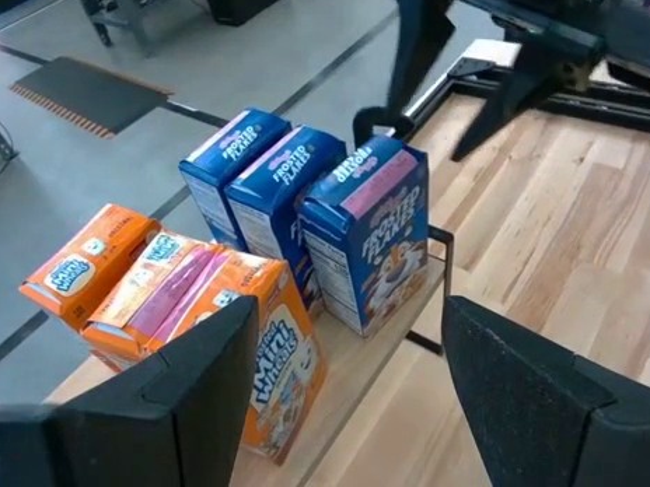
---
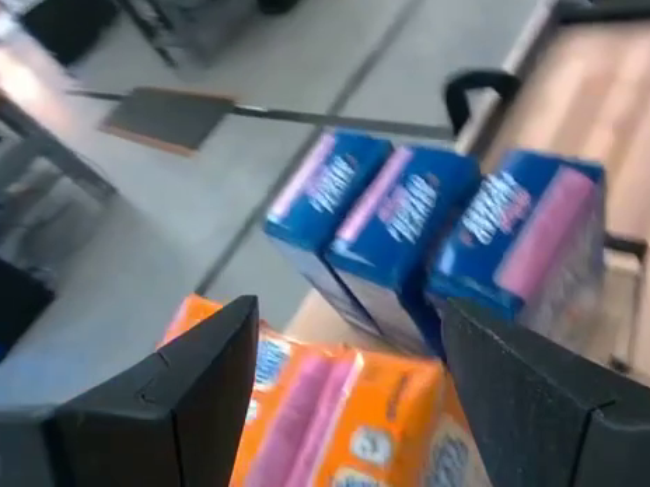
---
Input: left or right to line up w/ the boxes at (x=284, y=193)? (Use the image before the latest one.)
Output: Left.
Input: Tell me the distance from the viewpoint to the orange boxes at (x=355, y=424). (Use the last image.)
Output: About 15.2 cm.
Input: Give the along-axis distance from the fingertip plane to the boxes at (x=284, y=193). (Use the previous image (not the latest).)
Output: About 15.6 cm.
